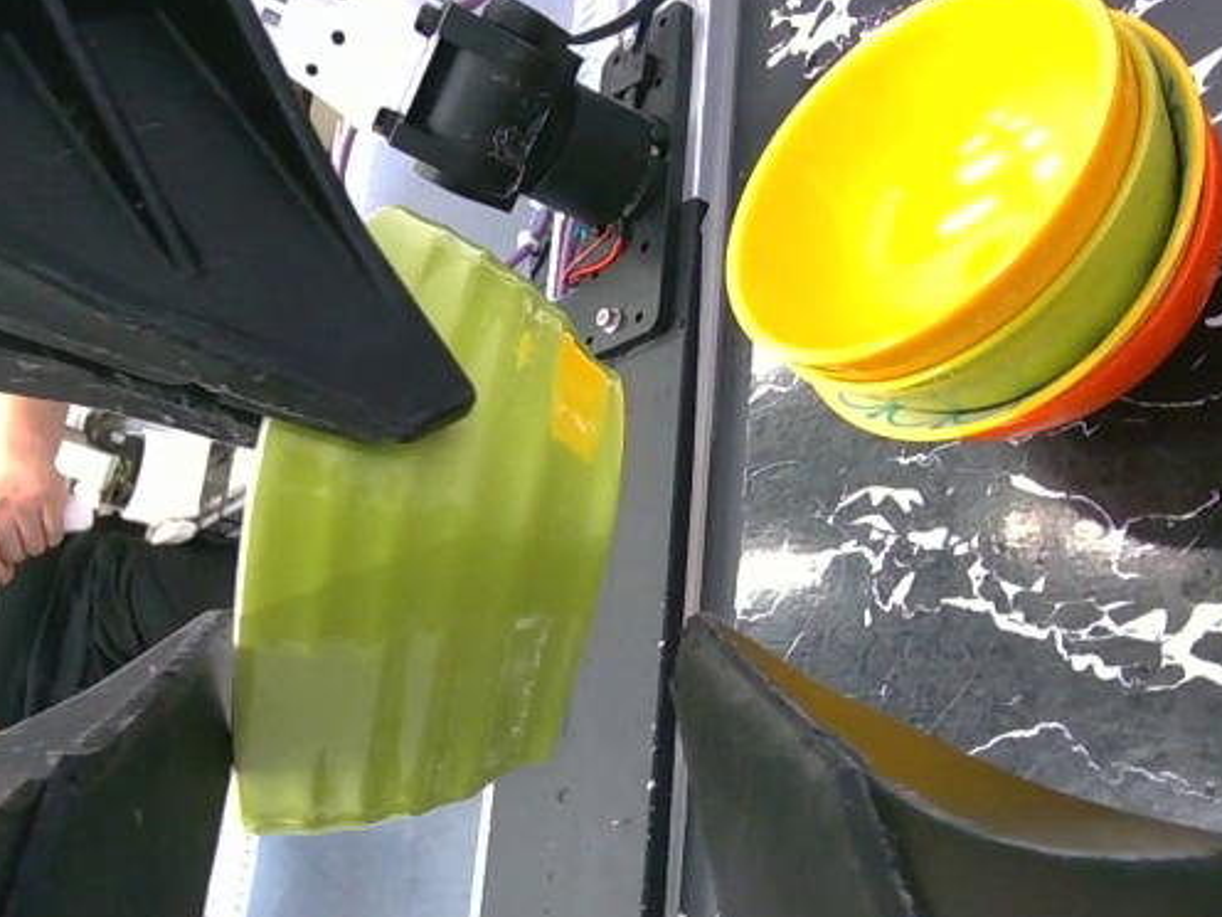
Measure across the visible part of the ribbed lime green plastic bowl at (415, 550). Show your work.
Actual span ≈ 9.0 cm
Opposite edges: (370, 823), (484, 252)
Span in the image = √((484 - 370)² + (823 - 252)²) = 582 px
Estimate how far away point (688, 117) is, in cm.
50.1
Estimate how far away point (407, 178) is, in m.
0.811
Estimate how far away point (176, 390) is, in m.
0.118
